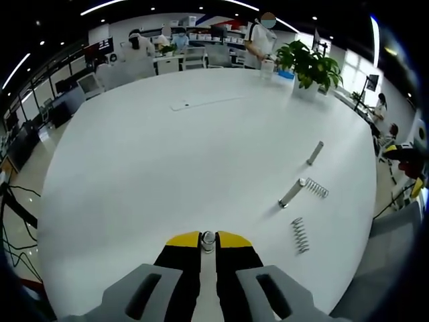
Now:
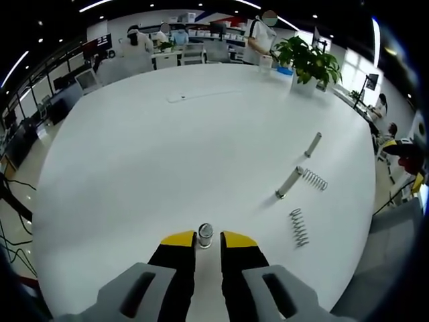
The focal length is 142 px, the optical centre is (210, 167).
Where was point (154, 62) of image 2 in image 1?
[156, 66]
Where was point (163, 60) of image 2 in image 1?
[165, 64]
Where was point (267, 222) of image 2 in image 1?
[269, 231]
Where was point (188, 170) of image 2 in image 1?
[194, 181]
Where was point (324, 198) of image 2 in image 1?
[325, 206]
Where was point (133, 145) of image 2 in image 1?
[138, 155]
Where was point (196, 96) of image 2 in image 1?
[199, 103]
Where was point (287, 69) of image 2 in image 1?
[288, 73]
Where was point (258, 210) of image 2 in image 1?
[261, 220]
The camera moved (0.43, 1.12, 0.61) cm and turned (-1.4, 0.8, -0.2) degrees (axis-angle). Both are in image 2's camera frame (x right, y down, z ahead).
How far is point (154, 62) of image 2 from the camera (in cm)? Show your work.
Match in image 1: (156, 66)
Lens distortion: too large to triangulate
Depth: about 197.4 cm
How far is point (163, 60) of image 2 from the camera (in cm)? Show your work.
Match in image 1: (165, 64)
Lens distortion: too large to triangulate
Depth: about 200.3 cm
